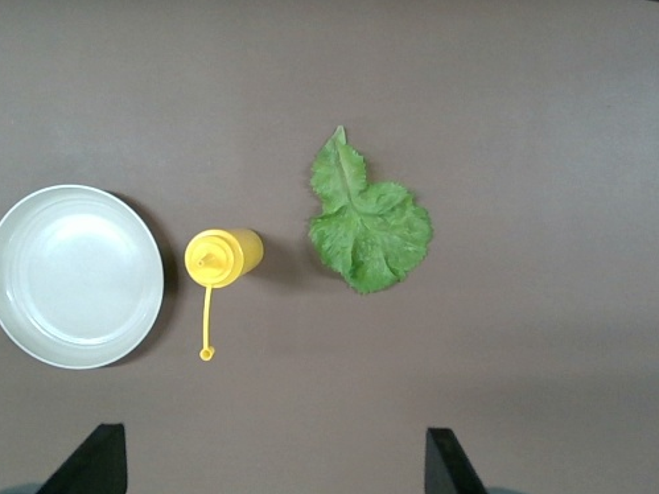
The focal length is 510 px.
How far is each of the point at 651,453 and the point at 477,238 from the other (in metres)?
0.294

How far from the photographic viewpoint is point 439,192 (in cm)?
53.6

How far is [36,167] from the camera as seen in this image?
553 millimetres

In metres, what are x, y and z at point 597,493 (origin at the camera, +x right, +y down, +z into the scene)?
(0.287, 0.264, 0.548)

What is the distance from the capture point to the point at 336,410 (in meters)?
0.555

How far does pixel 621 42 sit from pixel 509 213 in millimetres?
201

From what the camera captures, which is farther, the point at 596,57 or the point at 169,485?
the point at 169,485

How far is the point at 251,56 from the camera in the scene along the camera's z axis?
21.08 inches

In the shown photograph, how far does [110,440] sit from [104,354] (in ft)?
1.474

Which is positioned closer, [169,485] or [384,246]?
[384,246]

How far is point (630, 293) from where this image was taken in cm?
53.3

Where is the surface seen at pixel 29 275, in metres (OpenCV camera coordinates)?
(-0.332, 0.032, 0.552)

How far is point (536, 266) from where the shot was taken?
0.536m

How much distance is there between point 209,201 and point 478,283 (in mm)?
299

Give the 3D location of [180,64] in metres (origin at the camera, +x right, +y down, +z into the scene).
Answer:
(-0.159, -0.195, 0.539)

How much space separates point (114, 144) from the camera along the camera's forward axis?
0.548 metres

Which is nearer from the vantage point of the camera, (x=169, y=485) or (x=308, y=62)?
(x=308, y=62)

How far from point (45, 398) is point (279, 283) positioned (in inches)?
11.94

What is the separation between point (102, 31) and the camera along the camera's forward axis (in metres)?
0.541

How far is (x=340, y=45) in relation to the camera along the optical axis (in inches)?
20.90

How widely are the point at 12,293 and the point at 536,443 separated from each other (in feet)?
1.943
